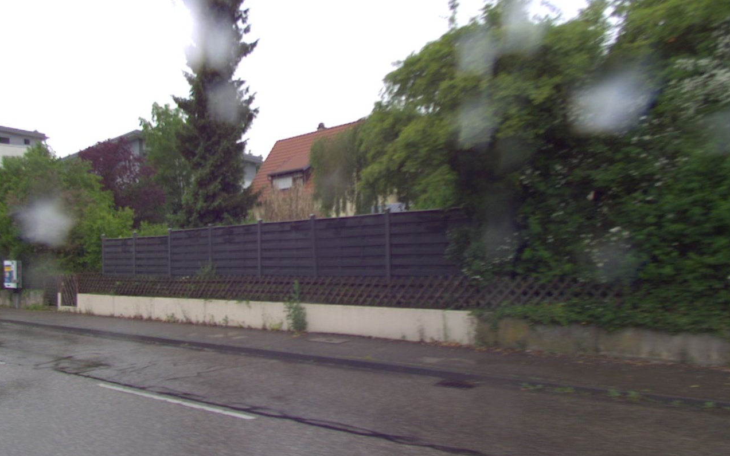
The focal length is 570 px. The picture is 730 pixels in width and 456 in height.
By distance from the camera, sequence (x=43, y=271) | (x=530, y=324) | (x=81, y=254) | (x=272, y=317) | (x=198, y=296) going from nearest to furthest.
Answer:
1. (x=530, y=324)
2. (x=272, y=317)
3. (x=198, y=296)
4. (x=43, y=271)
5. (x=81, y=254)

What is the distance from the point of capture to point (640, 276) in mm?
8659

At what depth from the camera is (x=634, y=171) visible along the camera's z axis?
8715 mm

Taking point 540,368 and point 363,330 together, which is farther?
point 363,330

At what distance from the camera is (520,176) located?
9.69 metres

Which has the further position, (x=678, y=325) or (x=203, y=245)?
(x=203, y=245)

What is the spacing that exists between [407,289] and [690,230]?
14.3 feet

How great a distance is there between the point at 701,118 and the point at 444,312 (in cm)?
460

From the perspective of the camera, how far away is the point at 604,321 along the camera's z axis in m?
8.89

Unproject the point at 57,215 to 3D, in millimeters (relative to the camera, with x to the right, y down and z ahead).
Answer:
(-11967, -501, 20963)

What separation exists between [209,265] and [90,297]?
5.12 metres

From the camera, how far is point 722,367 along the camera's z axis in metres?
8.11

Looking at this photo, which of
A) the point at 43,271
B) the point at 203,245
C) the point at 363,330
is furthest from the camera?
the point at 43,271

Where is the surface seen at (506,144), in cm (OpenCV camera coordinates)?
(226, -132, 989)

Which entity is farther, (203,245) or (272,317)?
(203,245)

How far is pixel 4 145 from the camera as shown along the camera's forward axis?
220 ft

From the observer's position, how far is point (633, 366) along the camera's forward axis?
845cm

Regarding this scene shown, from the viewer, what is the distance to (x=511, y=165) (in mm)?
10703

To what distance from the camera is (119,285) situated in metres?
16.2

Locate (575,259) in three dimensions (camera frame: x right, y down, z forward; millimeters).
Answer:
(3233, 497, 9490)

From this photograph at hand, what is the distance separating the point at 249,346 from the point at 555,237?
5.57 metres

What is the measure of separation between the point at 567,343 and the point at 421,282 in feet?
8.63

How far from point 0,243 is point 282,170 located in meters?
20.0
